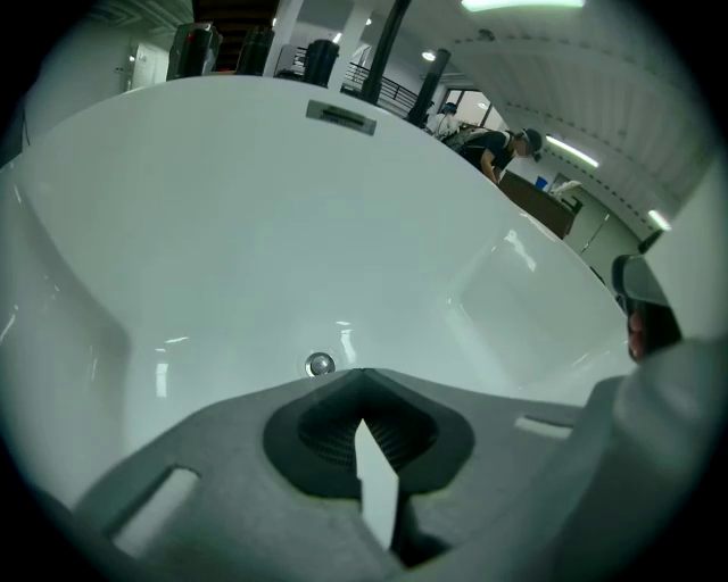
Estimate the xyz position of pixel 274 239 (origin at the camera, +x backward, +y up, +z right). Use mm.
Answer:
(-285, 88, -162)

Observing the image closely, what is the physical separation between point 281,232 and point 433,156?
1.144 ft

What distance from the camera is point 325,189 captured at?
0.884 ft

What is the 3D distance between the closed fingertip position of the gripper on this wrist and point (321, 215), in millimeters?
278

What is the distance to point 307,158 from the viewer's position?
0.224 m

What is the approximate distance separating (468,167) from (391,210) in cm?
24.4

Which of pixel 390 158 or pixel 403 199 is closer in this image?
pixel 390 158

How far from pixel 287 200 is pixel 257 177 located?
60 millimetres

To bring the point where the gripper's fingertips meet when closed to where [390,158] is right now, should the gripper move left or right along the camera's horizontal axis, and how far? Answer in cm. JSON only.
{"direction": "right", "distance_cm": 4.3}

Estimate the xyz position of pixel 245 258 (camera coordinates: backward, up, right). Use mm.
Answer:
(-279, 53, -220)

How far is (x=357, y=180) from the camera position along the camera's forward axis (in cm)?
28.0

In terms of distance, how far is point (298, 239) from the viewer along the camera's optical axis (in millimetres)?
307

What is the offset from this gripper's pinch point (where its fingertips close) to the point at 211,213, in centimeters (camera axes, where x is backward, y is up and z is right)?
(-9.4, 17.1, -24.9)

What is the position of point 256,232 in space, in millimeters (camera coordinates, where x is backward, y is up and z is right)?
(-262, 95, -186)

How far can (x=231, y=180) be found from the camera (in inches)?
7.58

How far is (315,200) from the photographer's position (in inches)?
10.84

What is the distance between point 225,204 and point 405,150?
330 mm

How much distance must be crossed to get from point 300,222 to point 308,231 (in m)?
0.024

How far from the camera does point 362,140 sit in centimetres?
23.6

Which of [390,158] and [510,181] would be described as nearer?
[390,158]

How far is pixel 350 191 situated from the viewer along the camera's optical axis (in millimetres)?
290

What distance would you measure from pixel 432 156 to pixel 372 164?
14.4 centimetres

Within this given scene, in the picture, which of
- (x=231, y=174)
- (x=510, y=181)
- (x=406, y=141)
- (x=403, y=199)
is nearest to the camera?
(x=231, y=174)

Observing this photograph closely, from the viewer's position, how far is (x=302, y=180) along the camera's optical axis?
24.3cm

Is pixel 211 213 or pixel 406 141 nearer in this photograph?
pixel 211 213

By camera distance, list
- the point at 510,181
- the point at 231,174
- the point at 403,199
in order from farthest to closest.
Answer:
the point at 510,181 > the point at 403,199 > the point at 231,174
